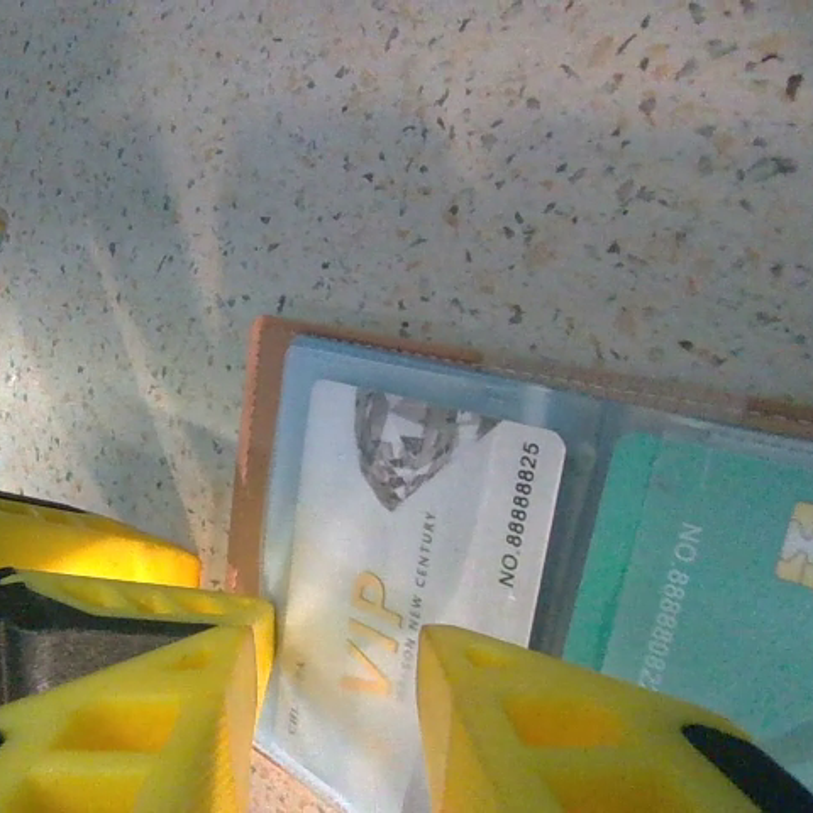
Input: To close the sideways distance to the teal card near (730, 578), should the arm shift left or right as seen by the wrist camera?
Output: right
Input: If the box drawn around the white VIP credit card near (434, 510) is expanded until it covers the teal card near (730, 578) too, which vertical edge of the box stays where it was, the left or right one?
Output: left
